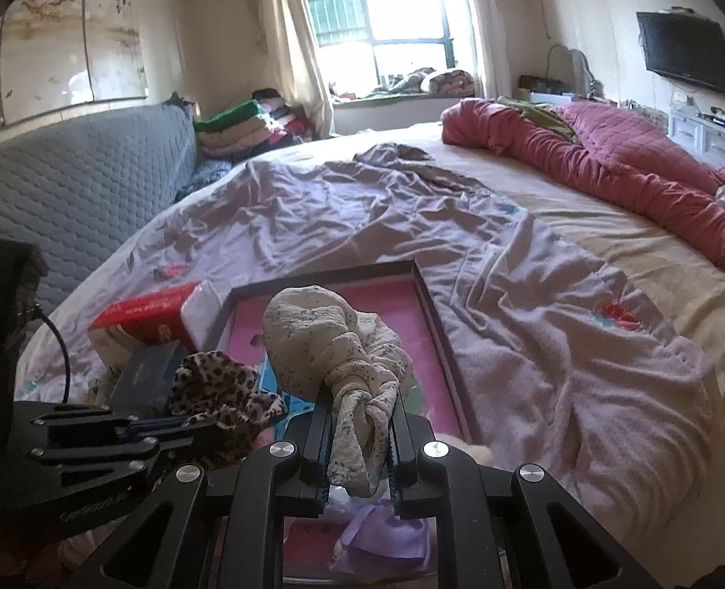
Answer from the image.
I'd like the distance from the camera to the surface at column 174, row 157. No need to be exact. Around 130cm.
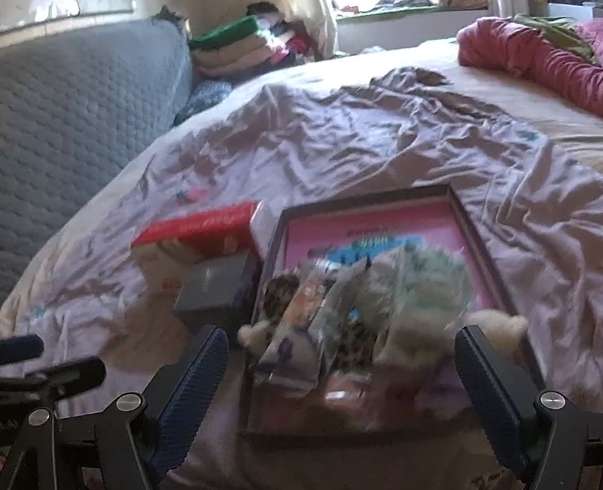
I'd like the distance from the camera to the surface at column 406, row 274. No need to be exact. Around 23cm.
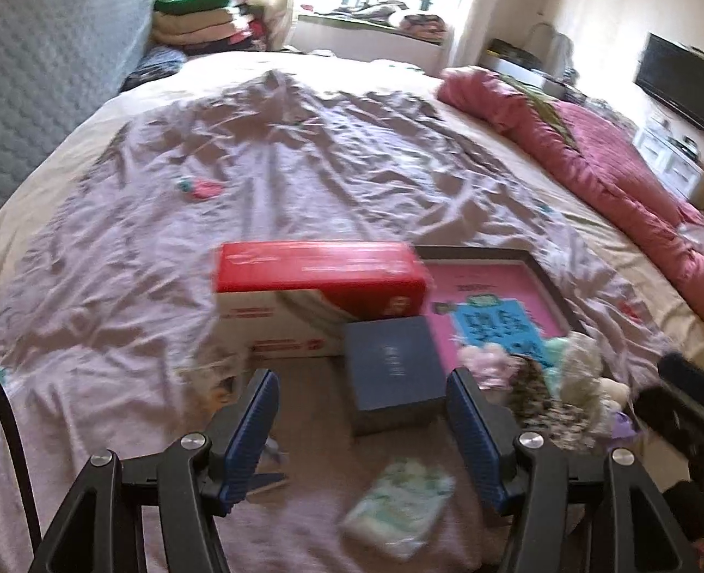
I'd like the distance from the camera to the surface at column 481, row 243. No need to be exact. Around 48cm.
